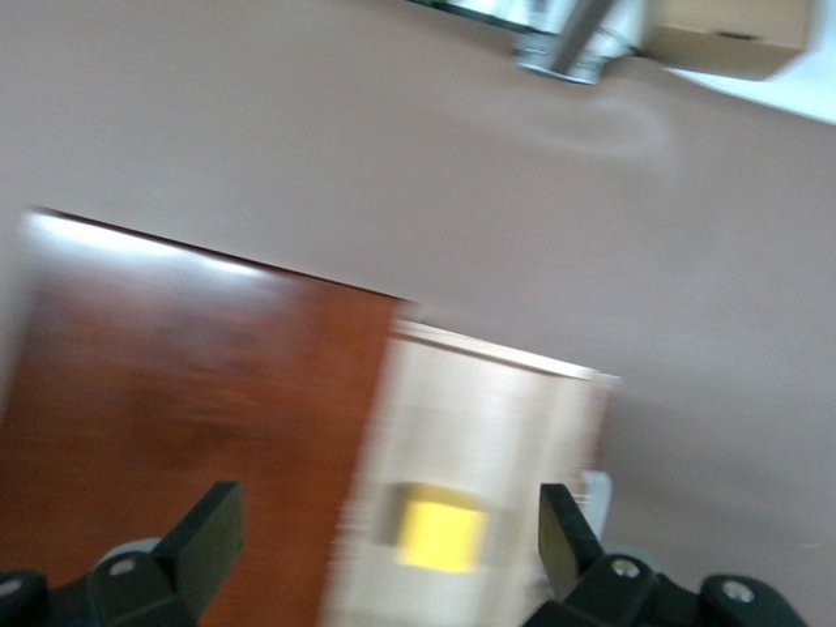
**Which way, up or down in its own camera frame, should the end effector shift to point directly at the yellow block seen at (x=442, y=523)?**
down

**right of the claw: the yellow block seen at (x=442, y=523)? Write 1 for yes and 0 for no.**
1

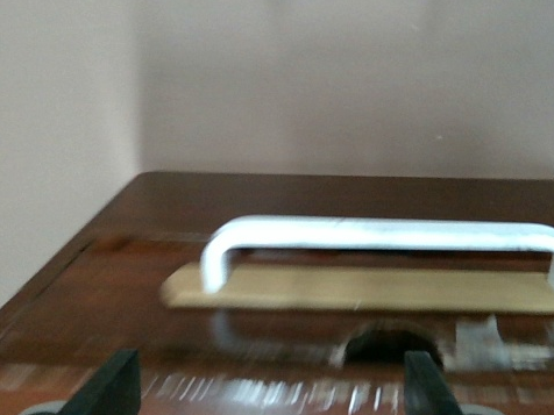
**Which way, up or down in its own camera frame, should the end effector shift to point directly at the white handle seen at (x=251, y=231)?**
up

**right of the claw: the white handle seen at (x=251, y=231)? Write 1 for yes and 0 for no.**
0

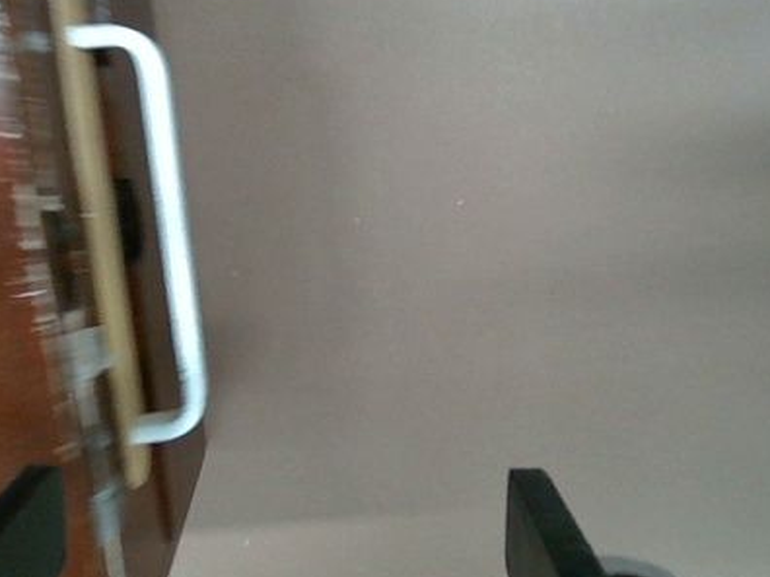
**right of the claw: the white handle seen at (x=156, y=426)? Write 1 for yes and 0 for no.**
0

